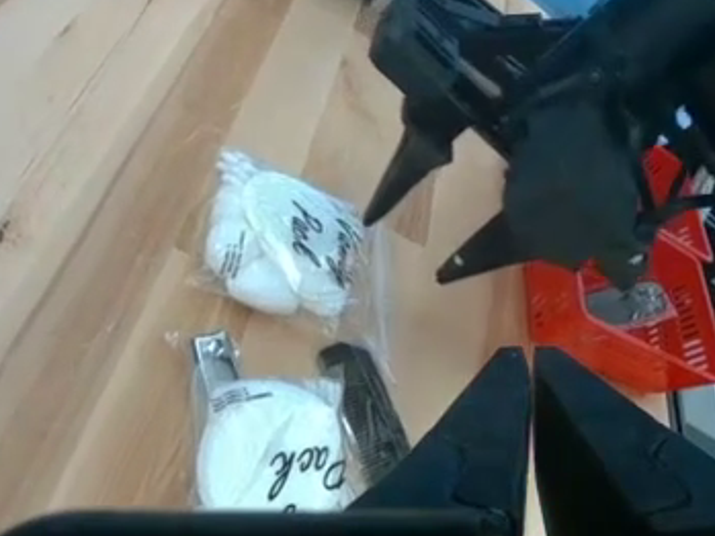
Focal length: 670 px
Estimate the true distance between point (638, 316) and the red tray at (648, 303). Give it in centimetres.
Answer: roughly 1.6 centimetres
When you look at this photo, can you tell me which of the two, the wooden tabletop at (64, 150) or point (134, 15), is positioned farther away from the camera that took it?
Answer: point (134, 15)
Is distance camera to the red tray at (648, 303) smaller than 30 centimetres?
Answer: no
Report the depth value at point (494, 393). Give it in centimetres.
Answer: roughly 8.2 centimetres
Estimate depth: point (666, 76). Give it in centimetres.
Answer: roughly 25.0 centimetres
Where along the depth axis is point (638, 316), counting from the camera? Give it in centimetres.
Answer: roughly 46.8 centimetres
